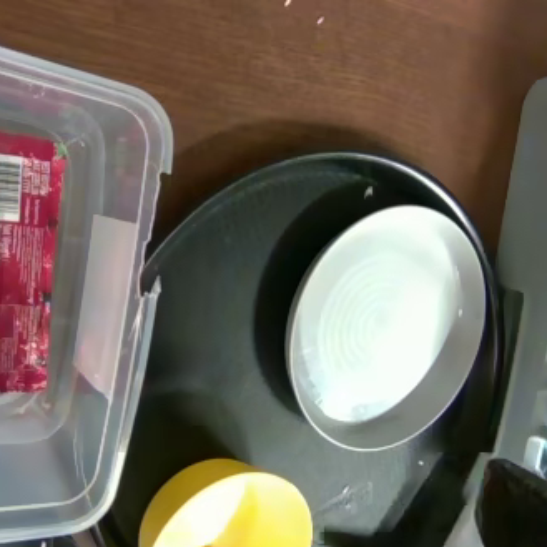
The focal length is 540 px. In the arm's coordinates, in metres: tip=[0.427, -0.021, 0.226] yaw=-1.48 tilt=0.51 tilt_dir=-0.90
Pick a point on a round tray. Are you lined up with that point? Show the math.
Round tray: at (230, 263)
Going straight down, the gripper lands at: (42, 293)
Offset right in the image ≈ 0.120 m
Offset up in the image ≈ 0.009 m
Image right, in the arm's axes = (cos(yaw), sin(yaw)) = (cos(-1.48), sin(-1.48)) = (0.091, -0.996)
Image up, in the arm's axes = (-sin(yaw), cos(yaw)) = (0.996, 0.091)
Move = offset right × image right + offset up × image up = 0.120 × (0.091, -0.996) + 0.009 × (0.996, 0.091) = (0.020, -0.119) m
Target = tip + move = (0.427, -0.021) + (0.020, -0.119) = (0.447, -0.140) m
Length of the move = √(0.020² + (-0.119)²) = 0.121 m
Lined up (within 0.02 m)? 0.121 ≥ 0.02, so no
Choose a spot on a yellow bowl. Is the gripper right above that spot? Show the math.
Yellow bowl: at (226, 531)
Going straight down, the gripper lands at: (42, 293)
Offset right in the image ≈ 0.121 m
Offset up in the image ≈ -0.186 m
Image right, in the arm's axes = (cos(yaw), sin(yaw)) = (cos(-1.48), sin(-1.48)) = (0.091, -0.996)
Image up, in the arm's axes = (-sin(yaw), cos(yaw)) = (0.996, 0.091)
Move = offset right × image right + offset up × image up = 0.121 × (0.091, -0.996) + (-0.186) × (0.996, 0.091) = (-0.174, -0.137) m
Target = tip + move = (0.427, -0.021) + (-0.174, -0.137) = (0.253, -0.158) m
Length of the move = √((-0.174)² + (-0.137)²) = 0.221 m
Lined up (within 0.02 m)? 0.221 ≥ 0.02, so no
